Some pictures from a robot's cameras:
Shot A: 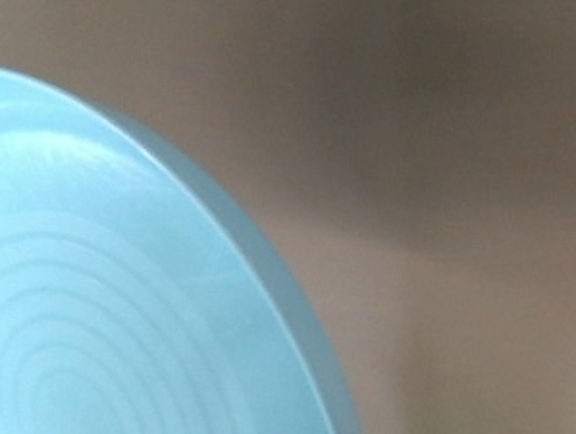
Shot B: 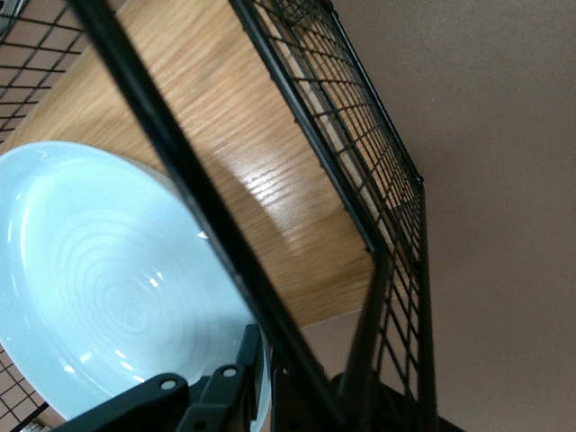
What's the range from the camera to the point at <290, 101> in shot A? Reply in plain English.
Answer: Roughly 503 millimetres.
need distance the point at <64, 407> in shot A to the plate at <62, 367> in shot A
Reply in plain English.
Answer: My estimate is 13 millimetres.
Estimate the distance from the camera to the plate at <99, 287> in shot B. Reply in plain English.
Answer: 200 millimetres or so.
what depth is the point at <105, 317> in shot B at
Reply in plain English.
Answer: 207 millimetres, roughly.
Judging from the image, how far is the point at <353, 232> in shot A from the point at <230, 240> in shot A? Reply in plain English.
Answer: Looks like 380 millimetres.
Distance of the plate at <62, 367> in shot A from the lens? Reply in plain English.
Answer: It's roughly 208 millimetres from the lens.
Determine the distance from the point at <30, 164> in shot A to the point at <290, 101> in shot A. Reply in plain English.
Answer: About 325 millimetres, straight-line.
